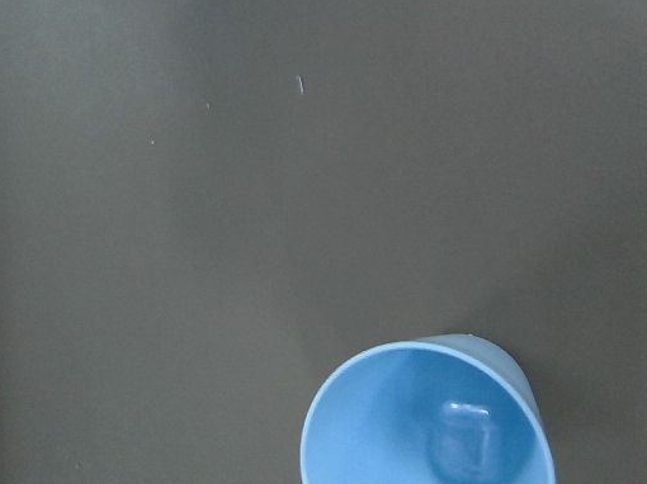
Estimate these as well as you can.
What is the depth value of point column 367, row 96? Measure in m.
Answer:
0.267 meters
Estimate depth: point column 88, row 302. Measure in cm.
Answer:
32.9 centimeters
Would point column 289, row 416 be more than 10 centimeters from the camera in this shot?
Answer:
yes
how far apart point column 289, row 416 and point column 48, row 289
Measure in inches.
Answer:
6.3 inches
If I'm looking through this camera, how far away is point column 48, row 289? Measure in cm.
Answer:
34.0 centimeters
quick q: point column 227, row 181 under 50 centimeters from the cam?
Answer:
yes
